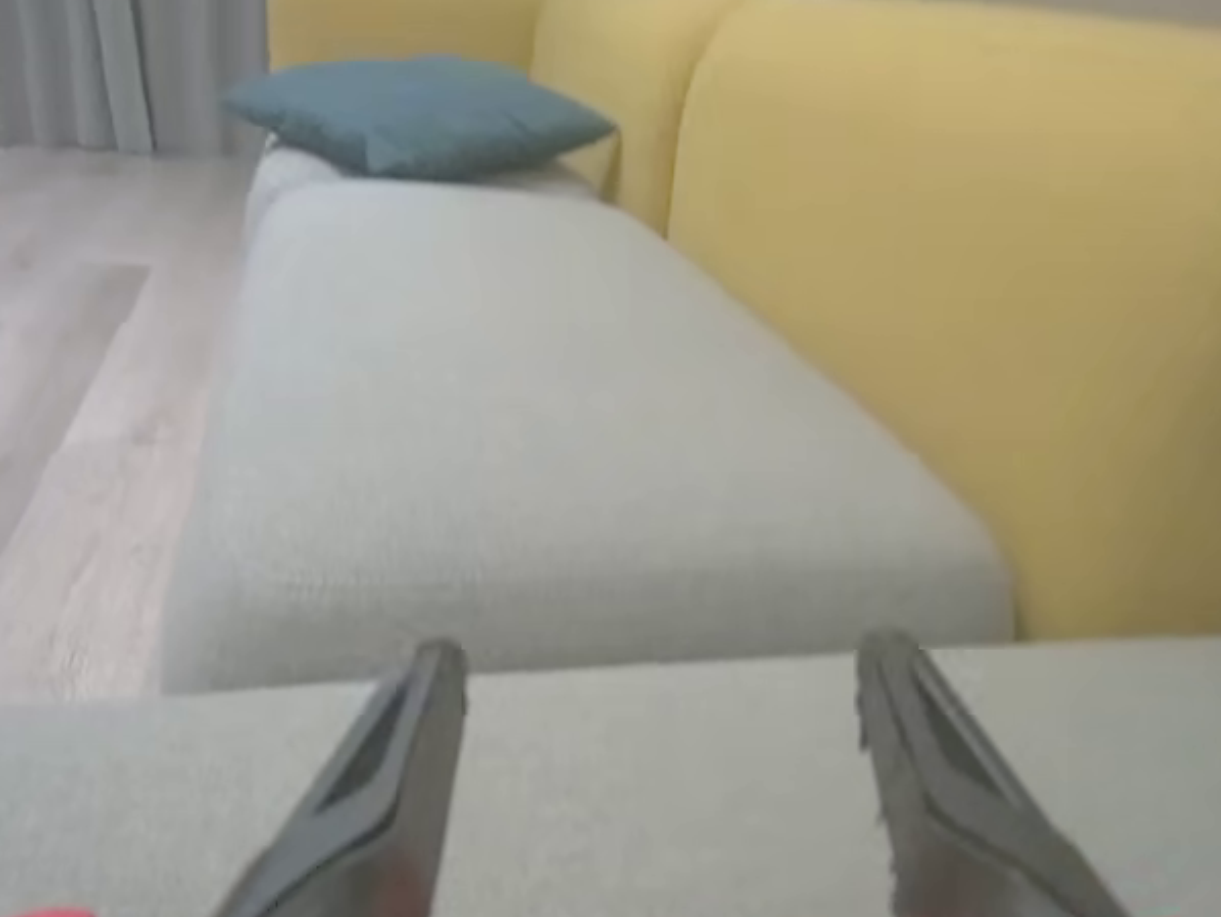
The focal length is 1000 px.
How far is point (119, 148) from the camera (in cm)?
315.9
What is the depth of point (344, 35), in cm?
244.2
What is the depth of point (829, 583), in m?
0.65
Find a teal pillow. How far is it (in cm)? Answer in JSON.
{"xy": [417, 113], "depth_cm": 151.1}
